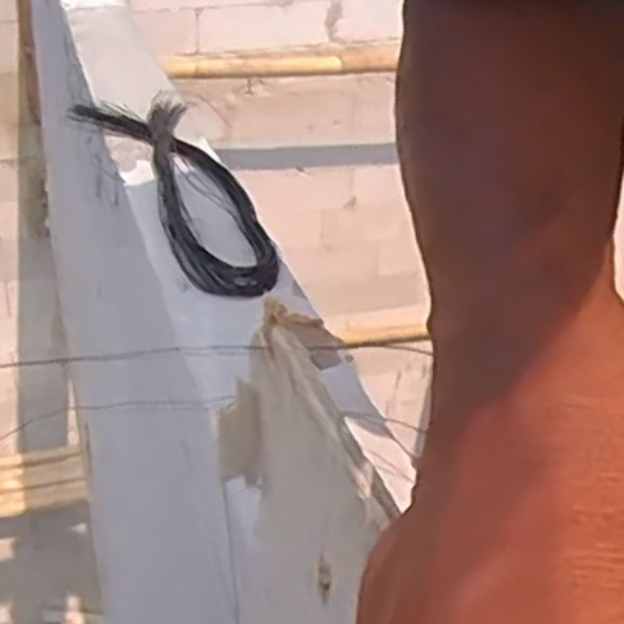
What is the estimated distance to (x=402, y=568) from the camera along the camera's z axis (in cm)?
21.0

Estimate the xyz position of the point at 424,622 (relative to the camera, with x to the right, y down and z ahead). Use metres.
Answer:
(0.021, 0.059, 0.194)

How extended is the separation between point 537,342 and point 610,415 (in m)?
0.023

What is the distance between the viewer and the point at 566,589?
18.3 cm

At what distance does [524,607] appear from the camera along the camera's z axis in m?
0.183

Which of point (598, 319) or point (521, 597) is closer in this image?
point (521, 597)

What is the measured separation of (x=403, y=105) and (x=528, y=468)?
0.153 metres

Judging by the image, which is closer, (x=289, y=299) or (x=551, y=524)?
(x=551, y=524)

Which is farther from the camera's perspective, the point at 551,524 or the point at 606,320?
the point at 606,320

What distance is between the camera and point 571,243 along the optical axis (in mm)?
237

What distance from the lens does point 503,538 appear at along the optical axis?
194 mm

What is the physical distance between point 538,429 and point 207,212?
55.4 centimetres

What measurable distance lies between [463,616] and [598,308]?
7.9cm

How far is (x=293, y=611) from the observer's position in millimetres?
329

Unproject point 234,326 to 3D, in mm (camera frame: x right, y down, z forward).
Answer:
(-52, 9, 614)

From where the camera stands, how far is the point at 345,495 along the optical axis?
0.274 meters

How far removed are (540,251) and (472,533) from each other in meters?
0.075

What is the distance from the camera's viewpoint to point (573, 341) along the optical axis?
0.719 ft

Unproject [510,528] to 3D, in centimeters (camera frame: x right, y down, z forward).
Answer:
(3.8, 4.1, 19.5)

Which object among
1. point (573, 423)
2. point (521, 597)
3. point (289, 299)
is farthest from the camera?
point (289, 299)

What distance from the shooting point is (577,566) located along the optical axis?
186 mm

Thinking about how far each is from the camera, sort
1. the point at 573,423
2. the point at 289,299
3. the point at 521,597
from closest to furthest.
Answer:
the point at 521,597 < the point at 573,423 < the point at 289,299
